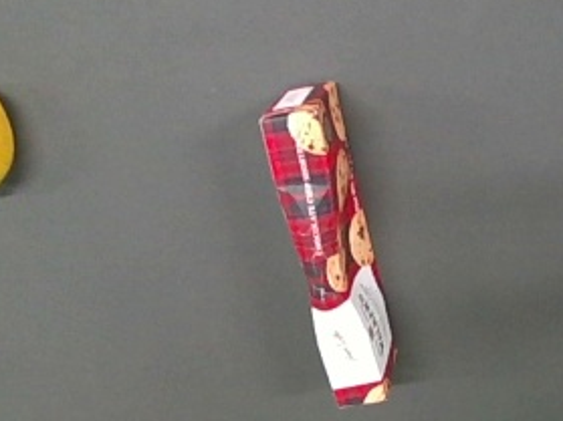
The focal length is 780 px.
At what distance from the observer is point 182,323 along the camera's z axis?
67.3cm

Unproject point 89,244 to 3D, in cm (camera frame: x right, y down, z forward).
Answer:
(-15.3, 3.0, 66.2)

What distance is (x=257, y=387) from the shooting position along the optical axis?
26.86 inches

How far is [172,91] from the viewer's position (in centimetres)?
61.6

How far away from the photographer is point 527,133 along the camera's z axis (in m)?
0.572

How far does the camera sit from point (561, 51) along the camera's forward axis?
0.548m

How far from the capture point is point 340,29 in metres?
0.574

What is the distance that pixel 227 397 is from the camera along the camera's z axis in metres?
0.689

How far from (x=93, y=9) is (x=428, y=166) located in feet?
0.880

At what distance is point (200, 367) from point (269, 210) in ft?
0.519

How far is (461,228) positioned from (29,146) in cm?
34.1

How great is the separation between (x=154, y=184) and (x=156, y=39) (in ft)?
0.368

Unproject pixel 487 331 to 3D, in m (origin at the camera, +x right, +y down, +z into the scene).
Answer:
(0.171, 0.100, 0.629)

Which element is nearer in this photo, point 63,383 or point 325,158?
point 325,158

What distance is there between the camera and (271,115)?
531mm

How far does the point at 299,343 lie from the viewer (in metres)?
0.661

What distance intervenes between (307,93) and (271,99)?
1.82 inches

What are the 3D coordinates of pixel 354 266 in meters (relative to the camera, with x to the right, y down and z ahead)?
(0.054, 0.042, 0.578)

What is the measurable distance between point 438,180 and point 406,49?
0.102 metres

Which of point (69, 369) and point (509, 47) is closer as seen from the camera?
point (509, 47)
